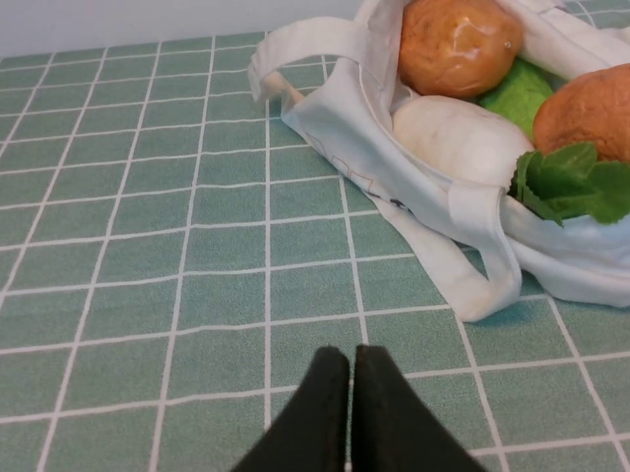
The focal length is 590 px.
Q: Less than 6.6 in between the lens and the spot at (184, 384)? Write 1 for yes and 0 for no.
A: 0
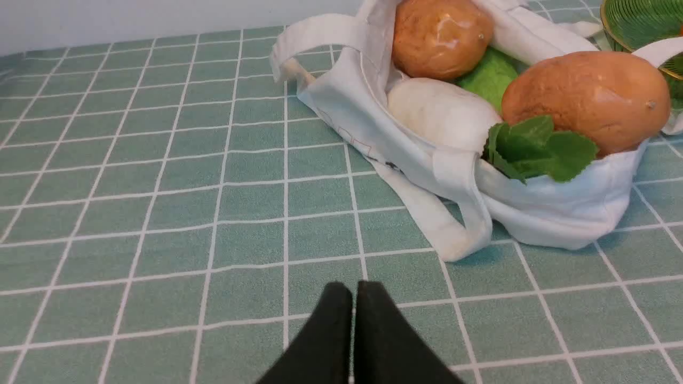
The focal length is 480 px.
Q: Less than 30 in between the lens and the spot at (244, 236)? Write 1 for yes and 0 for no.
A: 1
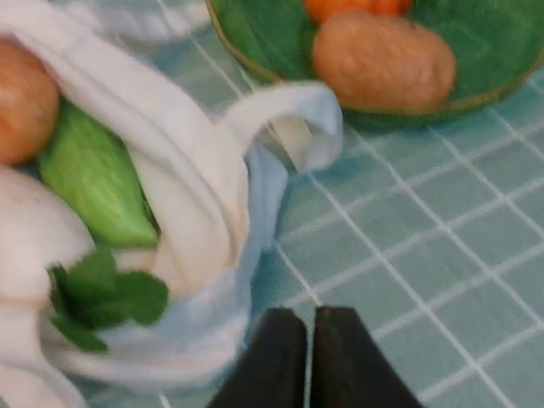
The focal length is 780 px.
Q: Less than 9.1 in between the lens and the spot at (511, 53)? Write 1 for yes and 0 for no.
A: 0
